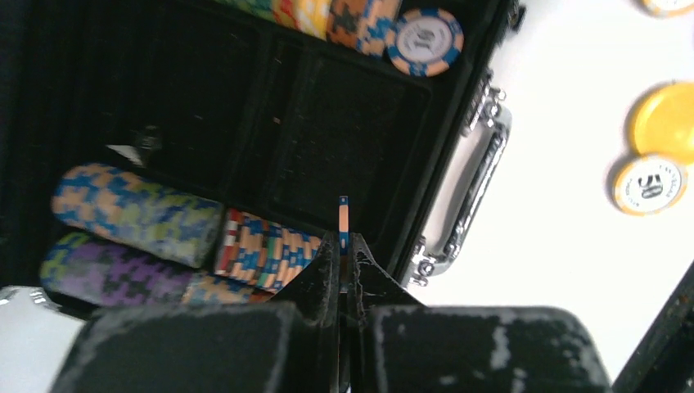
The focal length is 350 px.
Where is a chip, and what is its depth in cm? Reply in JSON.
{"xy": [651, 179], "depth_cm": 21.0}
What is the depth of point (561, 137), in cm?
21.4
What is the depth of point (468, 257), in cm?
23.1
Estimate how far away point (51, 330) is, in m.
0.26
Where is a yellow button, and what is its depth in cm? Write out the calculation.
Location: (661, 128)
Edge pixels: (661, 88), (661, 154)
Size in pixels = 154 - 88 = 66 px
True size ≈ 3.8 cm
Distance = focal length * true size / size in pixels = 350 * 3.8 / 66 = 20.2 cm
